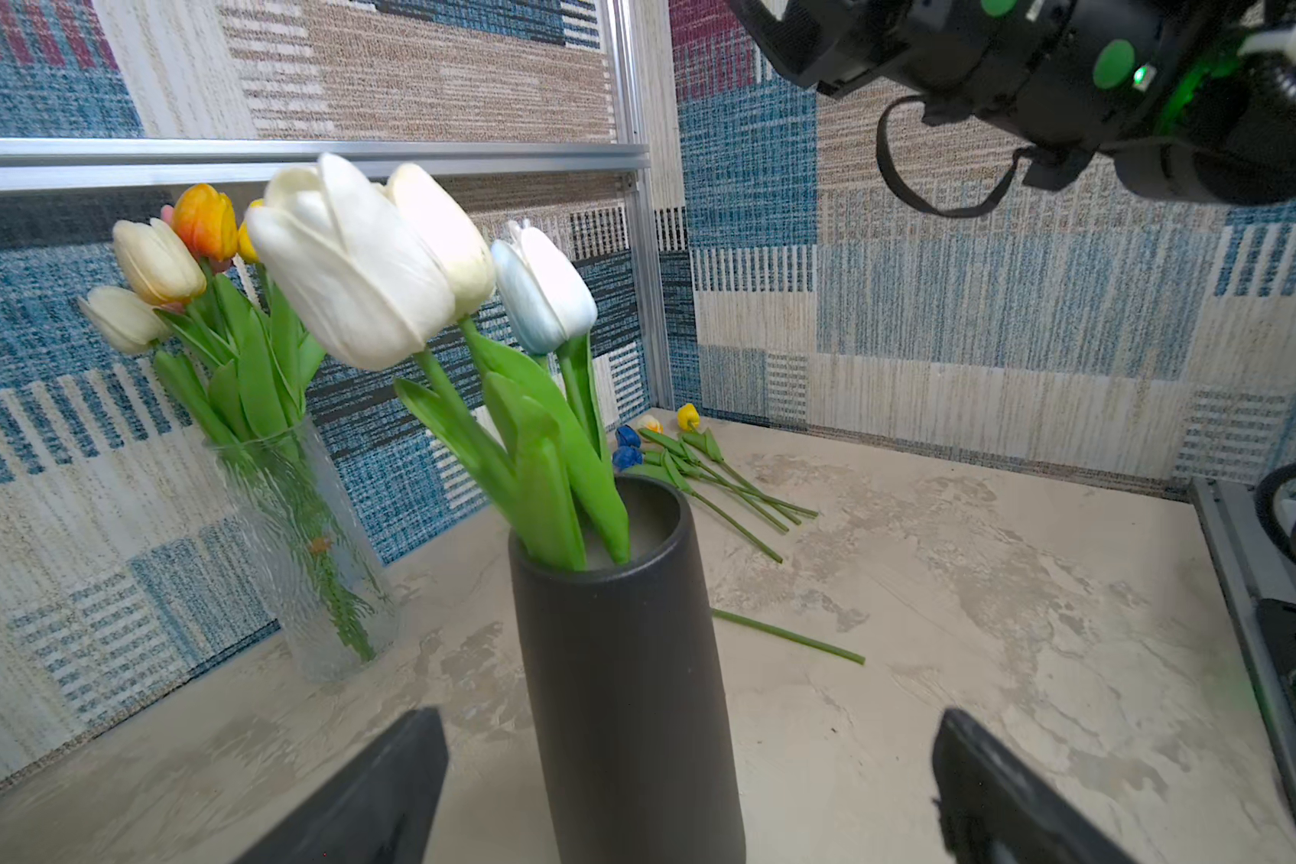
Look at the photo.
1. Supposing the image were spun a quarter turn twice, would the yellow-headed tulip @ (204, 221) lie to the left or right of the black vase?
right
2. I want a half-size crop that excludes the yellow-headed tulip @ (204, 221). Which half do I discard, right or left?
left
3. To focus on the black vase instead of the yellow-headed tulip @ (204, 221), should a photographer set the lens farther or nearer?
nearer
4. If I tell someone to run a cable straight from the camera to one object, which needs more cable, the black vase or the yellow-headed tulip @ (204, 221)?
the yellow-headed tulip
